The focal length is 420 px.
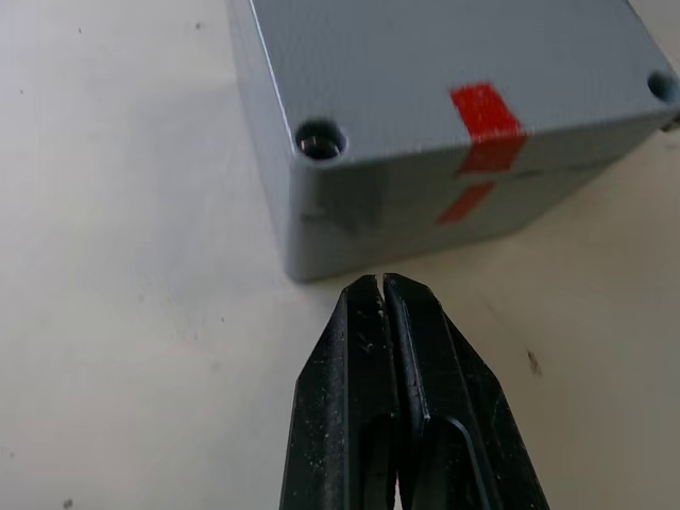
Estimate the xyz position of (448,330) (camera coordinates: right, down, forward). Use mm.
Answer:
(19, 13, 72)

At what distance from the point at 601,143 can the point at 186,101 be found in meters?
0.110

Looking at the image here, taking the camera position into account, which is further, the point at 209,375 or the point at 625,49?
the point at 209,375

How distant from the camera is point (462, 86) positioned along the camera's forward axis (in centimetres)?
7.2

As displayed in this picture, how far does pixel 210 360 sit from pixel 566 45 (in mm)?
102

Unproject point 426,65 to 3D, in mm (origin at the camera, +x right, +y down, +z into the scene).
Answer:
(15, -33, 73)

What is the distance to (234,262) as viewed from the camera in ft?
0.364

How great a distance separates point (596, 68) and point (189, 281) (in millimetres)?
101

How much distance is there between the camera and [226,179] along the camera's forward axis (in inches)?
4.63

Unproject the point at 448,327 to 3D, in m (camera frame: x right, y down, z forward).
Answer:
(0.019, 0.013, 0.073)

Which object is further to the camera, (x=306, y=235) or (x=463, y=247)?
(x=463, y=247)

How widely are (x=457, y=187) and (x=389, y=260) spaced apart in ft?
0.113

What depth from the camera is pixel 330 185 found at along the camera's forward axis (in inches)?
2.69

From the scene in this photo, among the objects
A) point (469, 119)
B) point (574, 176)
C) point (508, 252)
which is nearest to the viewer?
point (469, 119)

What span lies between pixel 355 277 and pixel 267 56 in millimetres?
57

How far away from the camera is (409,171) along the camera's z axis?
0.233 feet

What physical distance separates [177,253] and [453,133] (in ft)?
0.251

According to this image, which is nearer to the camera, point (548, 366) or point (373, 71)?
point (373, 71)

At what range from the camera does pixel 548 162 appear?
82 mm

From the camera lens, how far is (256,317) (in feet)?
0.351

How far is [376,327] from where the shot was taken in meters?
0.072

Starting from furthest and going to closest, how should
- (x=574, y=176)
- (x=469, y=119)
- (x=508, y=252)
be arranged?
(x=508, y=252)
(x=574, y=176)
(x=469, y=119)

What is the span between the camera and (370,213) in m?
0.079
